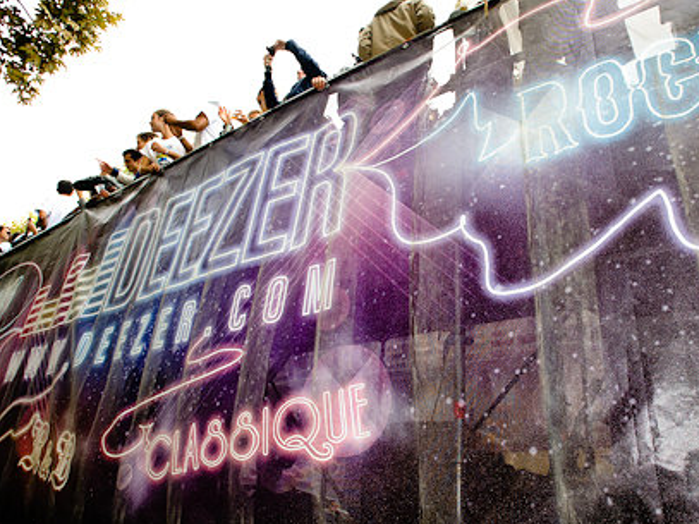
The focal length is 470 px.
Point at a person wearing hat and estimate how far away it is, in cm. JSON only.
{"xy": [395, 24], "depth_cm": 324.1}
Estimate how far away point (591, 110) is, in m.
2.179
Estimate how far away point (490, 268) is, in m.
2.166
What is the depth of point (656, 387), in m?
1.765
